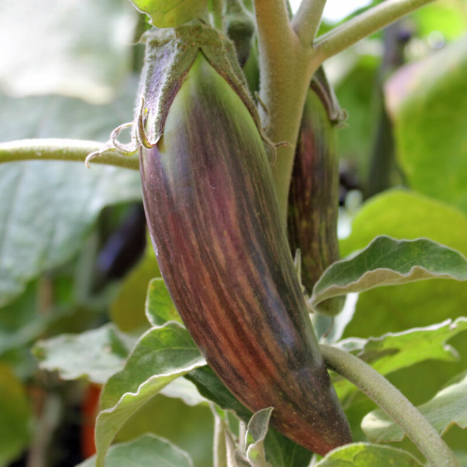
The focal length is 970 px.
Q: Quick question, how long is the eggplant at (x=230, y=248)? Give it in mm. Number only.
A: 167
Q: How wide does the hand have to open to take the eggplant at (x=230, y=248)? Give it in mm. Number only.
A: 49
Q: Guess how far the green leaf at (x=84, y=354) is from the lens. Give it in mm. Number only.
A: 528
